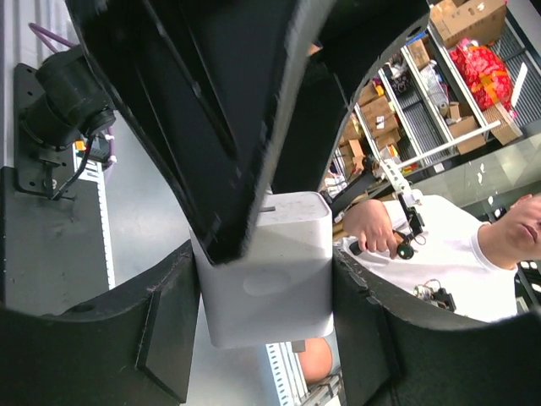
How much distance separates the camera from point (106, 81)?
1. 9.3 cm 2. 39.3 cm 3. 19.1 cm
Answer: 1.
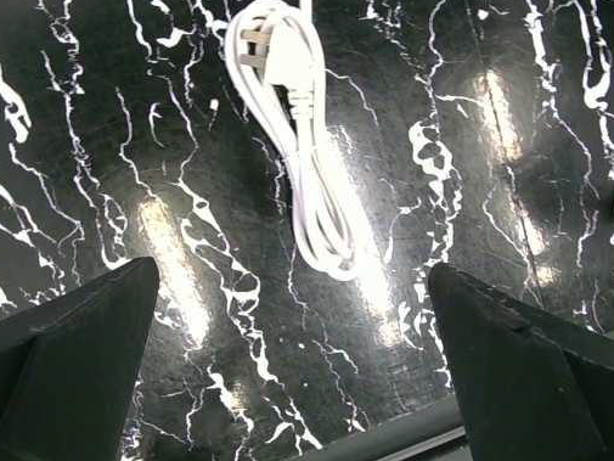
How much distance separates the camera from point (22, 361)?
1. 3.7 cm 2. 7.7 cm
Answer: 2.
